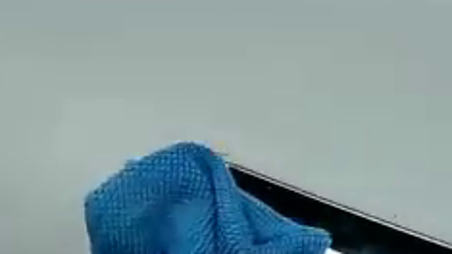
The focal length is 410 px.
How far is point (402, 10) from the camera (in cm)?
17.1
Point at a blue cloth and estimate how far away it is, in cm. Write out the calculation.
Pixel: (172, 218)
Opposite edges: (88, 235), (288, 219)
Span in the image = sqrt((288 - 88)^2 + (235 - 219)^2) = 201 px
Real span: about 5.9 cm
Depth = focal length * real span / span in the image = 410 * 5.9 / 201 = 12.0 cm
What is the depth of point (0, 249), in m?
0.154
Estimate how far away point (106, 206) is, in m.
0.113
